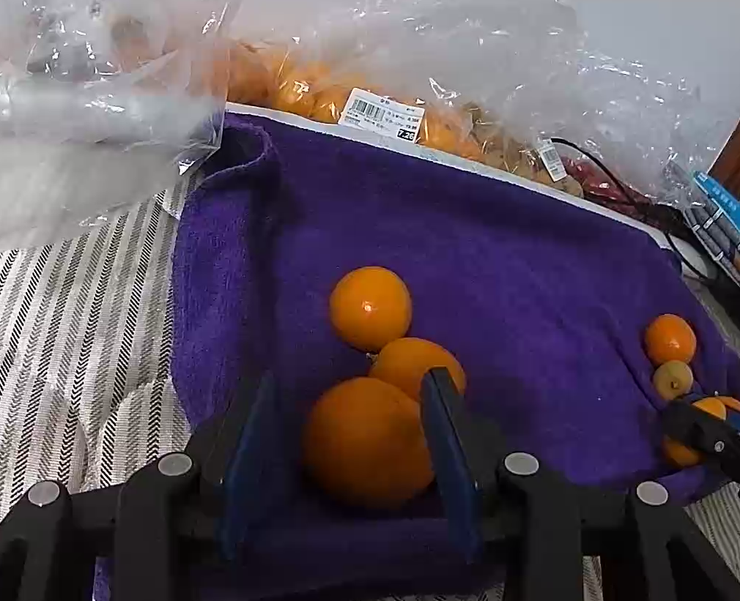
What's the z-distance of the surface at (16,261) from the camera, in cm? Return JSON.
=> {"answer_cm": 15.2}
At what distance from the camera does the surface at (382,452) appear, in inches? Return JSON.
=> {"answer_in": 4.9}
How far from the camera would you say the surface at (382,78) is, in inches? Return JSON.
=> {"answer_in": 12.6}
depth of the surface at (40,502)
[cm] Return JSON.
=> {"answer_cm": 6.0}
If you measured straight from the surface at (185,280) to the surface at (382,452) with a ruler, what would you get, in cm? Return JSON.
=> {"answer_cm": 8.5}
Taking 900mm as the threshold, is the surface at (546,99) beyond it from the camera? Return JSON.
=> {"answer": false}
